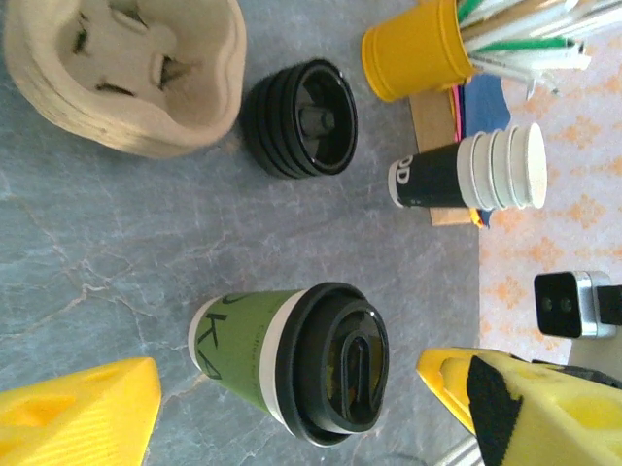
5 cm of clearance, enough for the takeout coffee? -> no
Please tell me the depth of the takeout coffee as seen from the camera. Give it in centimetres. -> 18.8 cm
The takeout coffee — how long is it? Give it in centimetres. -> 11.4 cm
